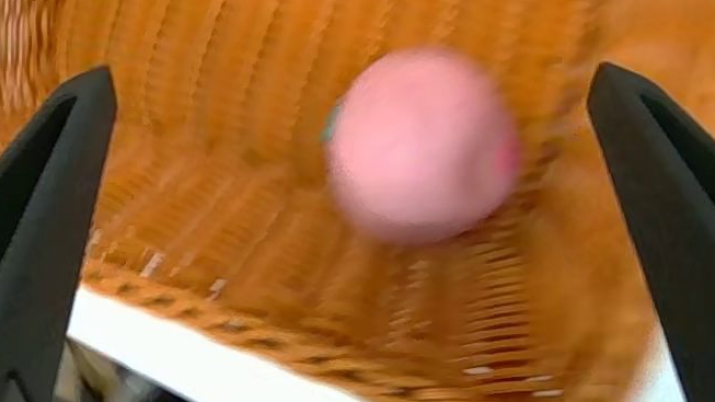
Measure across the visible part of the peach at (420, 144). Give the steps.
Physical span: about 6.9 cm
Endpoints: (405, 51), (437, 241)
Apparent span = sqrt((437 - 405)^2 + (241 - 51)^2) = 193 px
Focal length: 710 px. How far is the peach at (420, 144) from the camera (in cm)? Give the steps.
Depth = focal length * physical span / apparent span = 710 * 6.9 / 193 = 25.4 cm
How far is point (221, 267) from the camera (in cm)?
25.3
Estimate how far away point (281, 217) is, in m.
0.290
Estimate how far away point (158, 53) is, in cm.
33.8
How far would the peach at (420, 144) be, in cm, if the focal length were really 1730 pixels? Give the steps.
Depth = focal length * physical span / apparent span = 1730 * 6.9 / 193 = 61.8 cm
